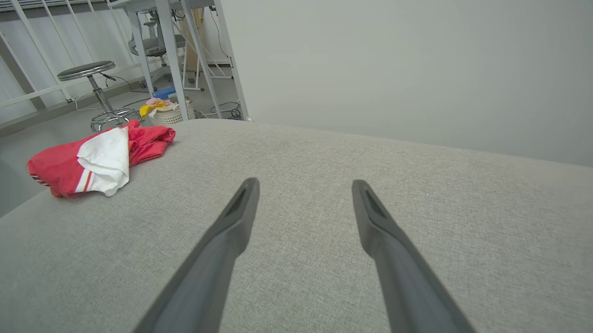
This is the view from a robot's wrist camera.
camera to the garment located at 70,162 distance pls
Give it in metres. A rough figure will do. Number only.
0.35
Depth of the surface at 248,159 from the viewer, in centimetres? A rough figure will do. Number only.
37
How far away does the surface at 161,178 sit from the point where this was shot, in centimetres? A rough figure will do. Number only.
36
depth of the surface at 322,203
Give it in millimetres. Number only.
268
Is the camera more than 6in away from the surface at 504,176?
Yes
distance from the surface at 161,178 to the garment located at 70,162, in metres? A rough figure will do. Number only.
0.14
